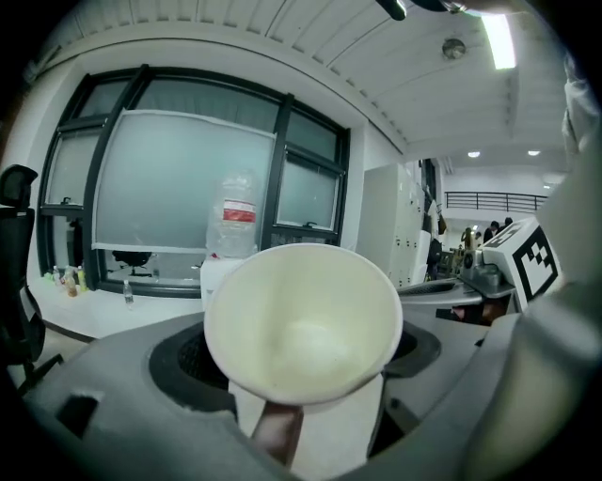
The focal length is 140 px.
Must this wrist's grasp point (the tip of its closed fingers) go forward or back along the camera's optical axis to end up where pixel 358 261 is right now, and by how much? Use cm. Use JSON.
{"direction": "back", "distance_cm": 2.5}

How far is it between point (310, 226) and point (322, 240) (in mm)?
392

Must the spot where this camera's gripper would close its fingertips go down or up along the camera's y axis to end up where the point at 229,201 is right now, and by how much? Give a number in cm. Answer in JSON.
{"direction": "up", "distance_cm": 23.4}

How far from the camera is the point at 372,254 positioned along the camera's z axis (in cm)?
132.3

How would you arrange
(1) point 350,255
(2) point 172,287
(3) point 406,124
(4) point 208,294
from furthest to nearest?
(3) point 406,124 → (2) point 172,287 → (4) point 208,294 → (1) point 350,255

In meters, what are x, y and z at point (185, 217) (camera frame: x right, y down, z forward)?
(-0.937, -0.182, 0.959)

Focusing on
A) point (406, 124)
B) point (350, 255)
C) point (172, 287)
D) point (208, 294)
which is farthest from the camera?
point (406, 124)

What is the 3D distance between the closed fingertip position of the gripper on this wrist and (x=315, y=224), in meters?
1.487

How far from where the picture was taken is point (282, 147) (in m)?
1.216

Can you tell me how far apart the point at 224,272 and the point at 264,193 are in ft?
2.923

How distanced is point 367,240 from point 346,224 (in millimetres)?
342

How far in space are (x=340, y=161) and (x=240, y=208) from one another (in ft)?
5.319

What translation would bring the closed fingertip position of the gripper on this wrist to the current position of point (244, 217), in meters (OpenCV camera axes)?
(-0.289, -0.164, 0.554)

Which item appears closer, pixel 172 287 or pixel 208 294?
pixel 208 294

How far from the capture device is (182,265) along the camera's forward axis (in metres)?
1.007

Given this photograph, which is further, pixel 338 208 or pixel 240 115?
pixel 338 208

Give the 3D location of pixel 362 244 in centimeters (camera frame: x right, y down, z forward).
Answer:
(65.0, 5.2, 144.3)

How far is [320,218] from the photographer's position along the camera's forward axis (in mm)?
1636

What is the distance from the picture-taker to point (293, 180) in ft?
4.596

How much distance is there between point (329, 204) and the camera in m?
1.681

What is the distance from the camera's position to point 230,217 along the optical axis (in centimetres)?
62.3

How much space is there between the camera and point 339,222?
1685 mm

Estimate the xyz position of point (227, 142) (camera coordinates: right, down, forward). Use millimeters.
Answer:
(-655, -862, 1023)

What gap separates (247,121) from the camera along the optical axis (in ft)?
3.680

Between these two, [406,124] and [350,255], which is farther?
[406,124]

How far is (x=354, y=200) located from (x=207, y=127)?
65.45 inches

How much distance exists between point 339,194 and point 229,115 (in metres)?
1.481
